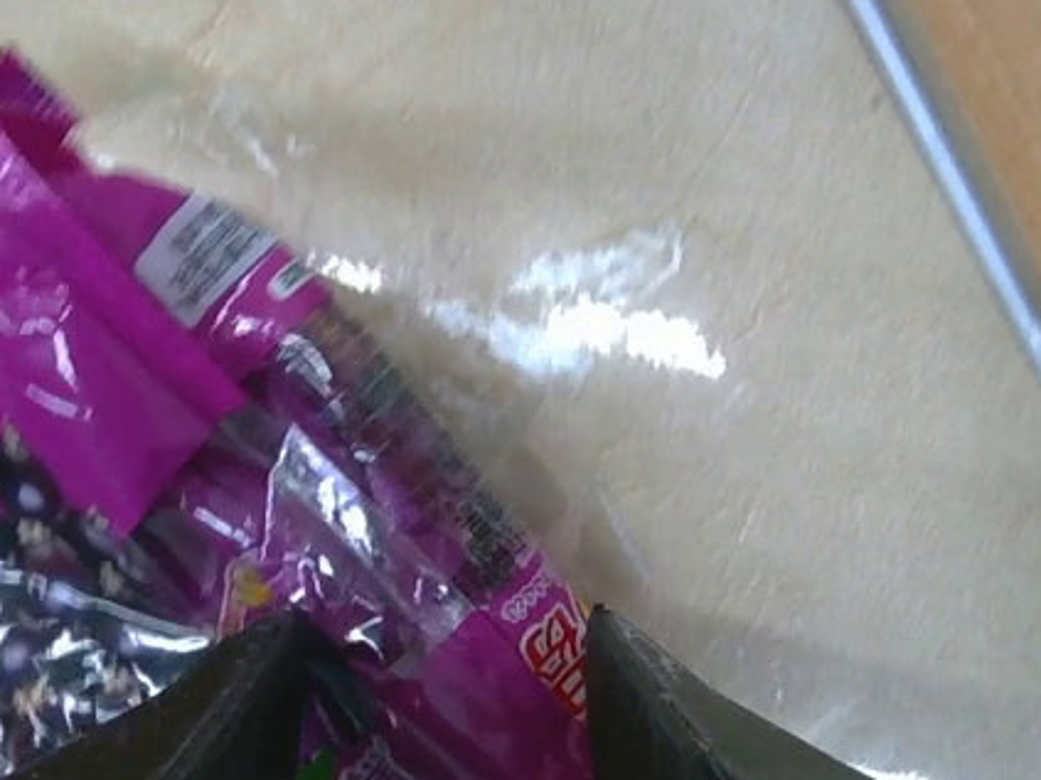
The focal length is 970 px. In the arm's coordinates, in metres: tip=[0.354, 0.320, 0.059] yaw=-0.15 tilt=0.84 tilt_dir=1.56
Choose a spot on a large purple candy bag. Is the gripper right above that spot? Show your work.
Large purple candy bag: pixel (18, 476)
Where the gripper would land: (443, 633)
Error right in the picture: about -0.058 m
Error up in the picture: about 0.024 m
Picture right, in the arm's axes = (cos(yaw), sin(yaw)) = (cos(-0.15), sin(-0.15)) = (0.989, -0.149)
Picture up, in the arm's axes = (-sin(yaw), cos(yaw)) = (0.149, 0.989)
Move = error right * picture right + error up * picture up = -0.058 * (0.989, -0.149) + 0.024 * (0.149, 0.989) = (-0.054, 0.032) m
New position = tip + move = (0.354, 0.320) + (-0.054, 0.032) = (0.300, 0.352) m
Distance to move = sqrt((-0.054)^2 + 0.032^2) = 0.063 m
Lined up (within 0.02 m)? 0.063 >= 0.02, so no
